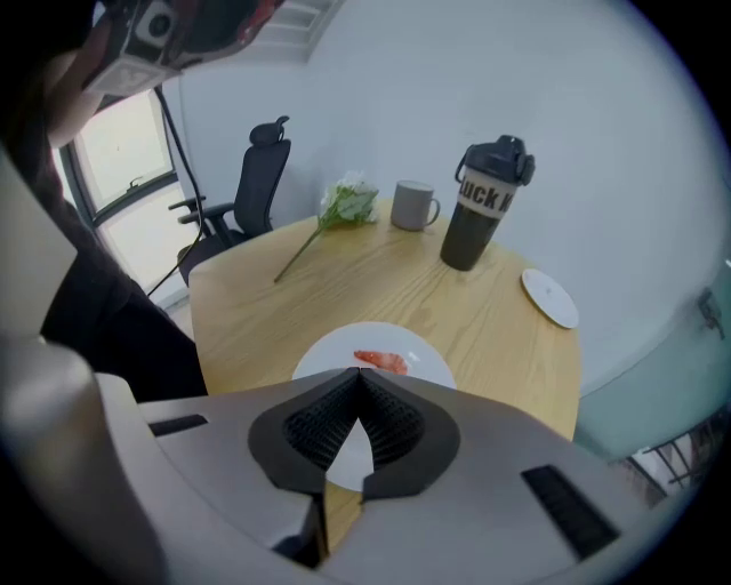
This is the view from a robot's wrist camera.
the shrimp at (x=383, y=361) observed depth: 16.3 centimetres
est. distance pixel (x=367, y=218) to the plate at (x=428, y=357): 29.7 centimetres
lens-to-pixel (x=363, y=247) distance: 29.8 centimetres
